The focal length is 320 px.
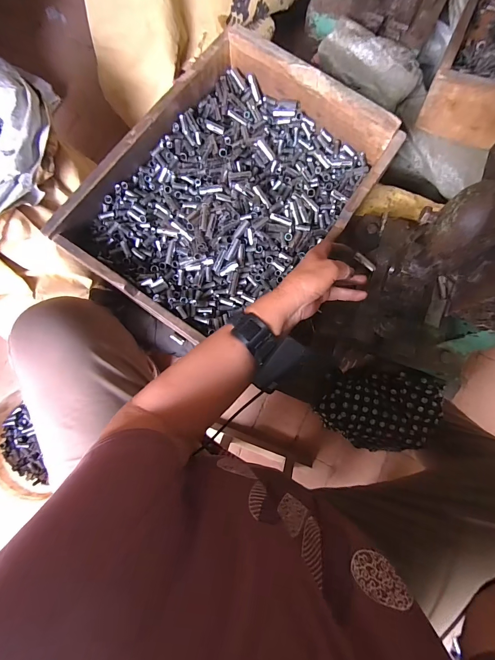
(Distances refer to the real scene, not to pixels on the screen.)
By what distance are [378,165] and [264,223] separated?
190 millimetres

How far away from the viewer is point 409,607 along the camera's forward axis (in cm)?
28.7

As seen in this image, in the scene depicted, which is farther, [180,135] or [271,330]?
[180,135]

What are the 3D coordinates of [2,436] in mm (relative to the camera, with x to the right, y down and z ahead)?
(-503, 217, 659)

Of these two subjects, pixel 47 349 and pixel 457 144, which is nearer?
pixel 47 349

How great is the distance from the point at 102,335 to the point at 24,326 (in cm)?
9.4

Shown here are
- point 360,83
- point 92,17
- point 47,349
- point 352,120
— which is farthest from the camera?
point 92,17

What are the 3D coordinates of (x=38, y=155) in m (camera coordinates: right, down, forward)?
(-0.340, -0.283, 0.521)

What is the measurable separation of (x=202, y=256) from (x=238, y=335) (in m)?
0.199

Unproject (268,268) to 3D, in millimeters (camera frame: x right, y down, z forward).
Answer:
(35, -99, 523)

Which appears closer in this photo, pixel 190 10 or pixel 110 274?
pixel 110 274

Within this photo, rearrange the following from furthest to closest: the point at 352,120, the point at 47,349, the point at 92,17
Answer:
the point at 92,17, the point at 352,120, the point at 47,349

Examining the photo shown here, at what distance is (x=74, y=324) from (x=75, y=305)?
0.030 metres

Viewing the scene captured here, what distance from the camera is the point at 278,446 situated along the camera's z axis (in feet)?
2.774

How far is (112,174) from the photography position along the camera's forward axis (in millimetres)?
504

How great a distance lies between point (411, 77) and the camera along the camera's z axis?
21.84 inches

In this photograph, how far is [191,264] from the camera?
1.689ft

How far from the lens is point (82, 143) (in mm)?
1091

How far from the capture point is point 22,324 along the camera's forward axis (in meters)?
0.426

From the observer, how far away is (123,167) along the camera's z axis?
0.519 meters

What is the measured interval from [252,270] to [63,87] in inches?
40.96

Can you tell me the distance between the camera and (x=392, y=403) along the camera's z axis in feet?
1.664

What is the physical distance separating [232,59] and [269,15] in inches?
13.06
